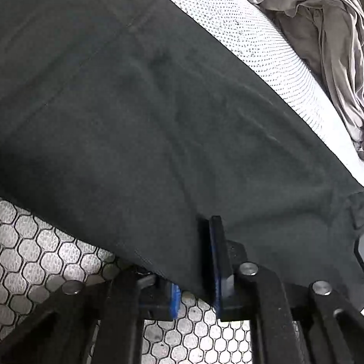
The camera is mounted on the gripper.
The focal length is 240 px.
**Can you tell how far the point at (30, 206) is from the camera in cm? A rough figure will do. Digits only.**
9

**What depth would a depth sensor at the camera report for the rumpled grey duvet near (315, 9) in cm? A rough figure will do. Digits only.**
46

**Which is farther away in this picture, the point at (313, 14) or the point at (334, 103)?**
point at (334, 103)

**How far away from the viewer does the point at (87, 290) sit in cm? A rough figure will do. Digits only.**
7

**How far is the point at (244, 296) from where the picture was taken in cm? A rough figure will do. Digits only.**
7

**How far away does the point at (81, 287) sit from the point where this was shot in cm? A rough figure will do. Digits only.**
7

